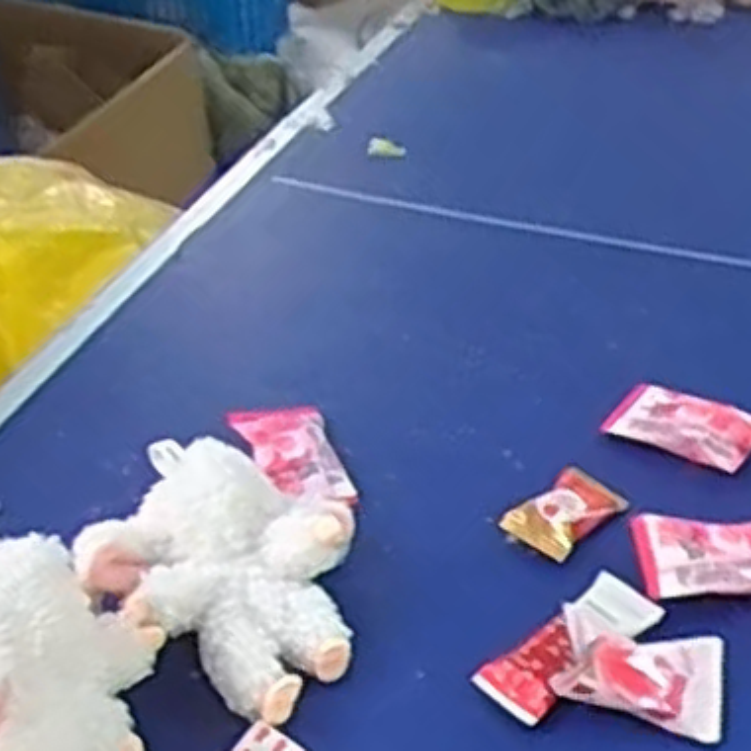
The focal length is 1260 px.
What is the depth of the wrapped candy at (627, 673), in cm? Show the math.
Edge pixels: (552, 678), (723, 718)
Actual size ~ 7.7 cm
Size in pixels = sqrt((723 - 552)**2 + (718 - 678)**2) = 176 px
Distance = focal length * actual size / size in pixels = 1260 * 7.7 / 176 = 55.1 cm
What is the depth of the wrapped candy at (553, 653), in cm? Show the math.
Edge pixels: (497, 705), (636, 590)
Actual size ~ 8.2 cm
Size in pixels = sqrt((636 - 497)**2 + (705 - 590)**2) = 180 px
Distance = focal length * actual size / size in pixels = 1260 * 8.2 / 180 = 57.4 cm
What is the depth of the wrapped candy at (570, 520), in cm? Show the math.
Edge pixels: (522, 544), (597, 480)
Actual size ~ 5.0 cm
Size in pixels = sqrt((597 - 522)**2 + (544 - 480)**2) = 99 px
Distance = focal length * actual size / size in pixels = 1260 * 5.0 / 99 = 63.6 cm
